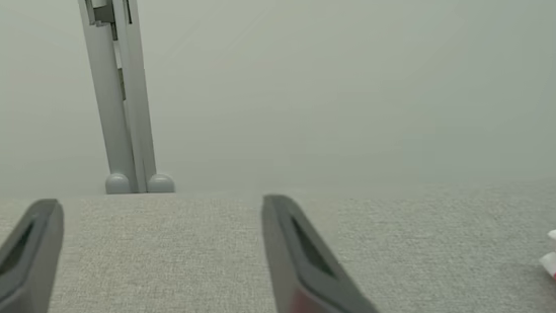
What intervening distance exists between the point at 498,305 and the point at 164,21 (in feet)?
1.675

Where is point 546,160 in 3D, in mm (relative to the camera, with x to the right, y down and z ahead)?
(352, 7, 784)

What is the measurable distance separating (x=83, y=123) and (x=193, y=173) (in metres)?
0.186

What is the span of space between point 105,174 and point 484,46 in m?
0.545

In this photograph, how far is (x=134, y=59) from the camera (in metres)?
0.680

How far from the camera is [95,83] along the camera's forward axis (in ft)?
2.291

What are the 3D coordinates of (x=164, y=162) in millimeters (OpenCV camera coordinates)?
(-169, 9, 748)

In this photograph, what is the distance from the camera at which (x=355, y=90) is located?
0.722 meters

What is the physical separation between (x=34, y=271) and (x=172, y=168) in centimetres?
67.9

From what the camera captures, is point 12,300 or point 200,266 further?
point 200,266

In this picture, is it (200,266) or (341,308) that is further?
(200,266)

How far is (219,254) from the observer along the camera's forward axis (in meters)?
0.352

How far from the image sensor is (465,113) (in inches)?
29.45

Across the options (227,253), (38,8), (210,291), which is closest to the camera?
(210,291)

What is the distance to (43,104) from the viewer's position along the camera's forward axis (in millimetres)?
702

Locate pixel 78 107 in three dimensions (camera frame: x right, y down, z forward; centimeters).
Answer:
(-29.3, -7.4, 70.9)

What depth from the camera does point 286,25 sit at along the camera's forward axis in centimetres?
67.7

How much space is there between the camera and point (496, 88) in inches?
28.96

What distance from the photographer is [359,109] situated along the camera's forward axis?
73.4cm

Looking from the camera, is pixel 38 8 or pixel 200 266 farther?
pixel 38 8

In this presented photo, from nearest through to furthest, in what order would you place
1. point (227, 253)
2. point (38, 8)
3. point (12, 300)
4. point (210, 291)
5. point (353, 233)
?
point (12, 300)
point (210, 291)
point (227, 253)
point (353, 233)
point (38, 8)

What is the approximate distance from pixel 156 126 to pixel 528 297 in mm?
520

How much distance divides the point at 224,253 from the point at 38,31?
0.492 m
